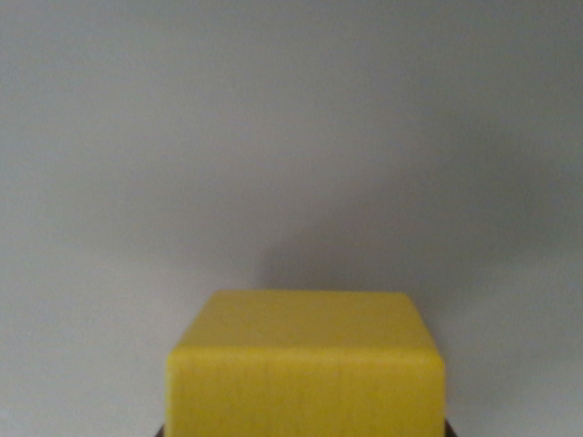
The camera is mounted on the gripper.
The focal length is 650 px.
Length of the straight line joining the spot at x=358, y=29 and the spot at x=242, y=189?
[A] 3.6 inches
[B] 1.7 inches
[B] 1.7 inches
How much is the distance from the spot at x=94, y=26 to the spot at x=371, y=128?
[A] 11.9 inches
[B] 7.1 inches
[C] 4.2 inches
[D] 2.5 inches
[D] 2.5 inches
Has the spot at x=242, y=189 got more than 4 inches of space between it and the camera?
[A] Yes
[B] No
[A] Yes
